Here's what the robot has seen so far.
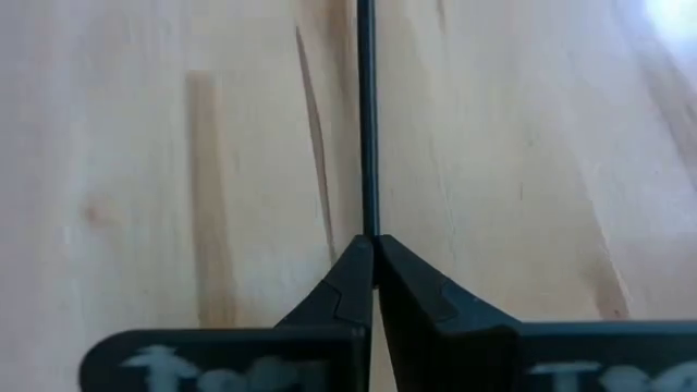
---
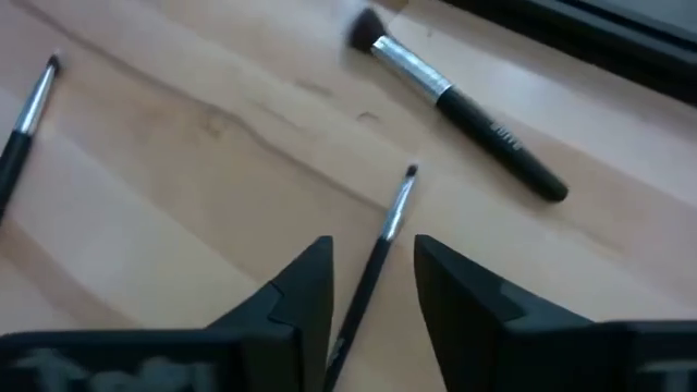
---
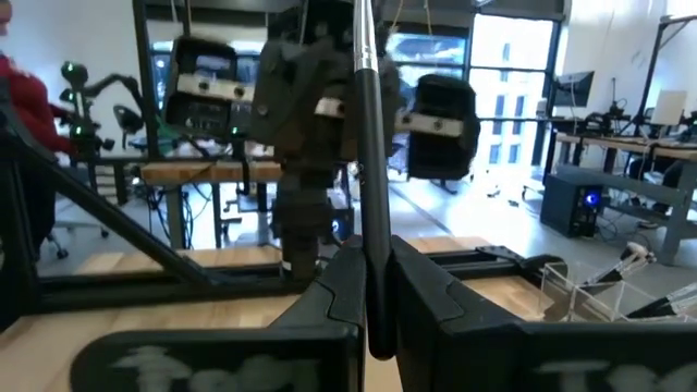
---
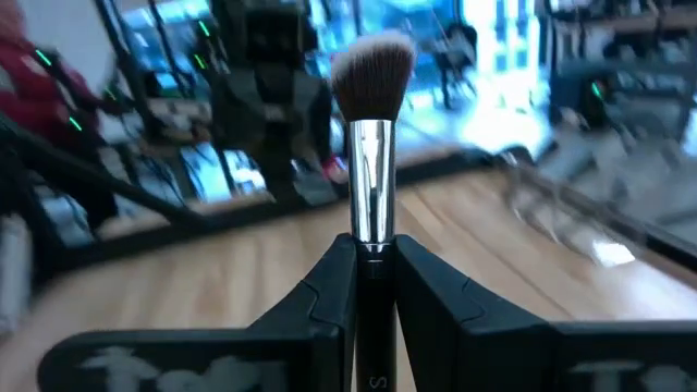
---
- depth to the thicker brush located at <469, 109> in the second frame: 164 mm.
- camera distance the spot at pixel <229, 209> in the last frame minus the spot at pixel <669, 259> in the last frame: 265 mm.
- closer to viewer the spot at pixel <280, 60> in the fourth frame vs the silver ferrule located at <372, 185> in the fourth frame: The silver ferrule located at <372, 185> in the fourth frame.
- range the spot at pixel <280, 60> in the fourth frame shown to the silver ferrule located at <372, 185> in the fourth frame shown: 229 mm.
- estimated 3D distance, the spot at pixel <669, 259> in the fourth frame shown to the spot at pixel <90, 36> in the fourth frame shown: 4052 mm.
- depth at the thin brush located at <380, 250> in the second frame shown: 147 mm.
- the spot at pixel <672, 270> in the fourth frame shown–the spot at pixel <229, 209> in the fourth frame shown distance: 587 mm.
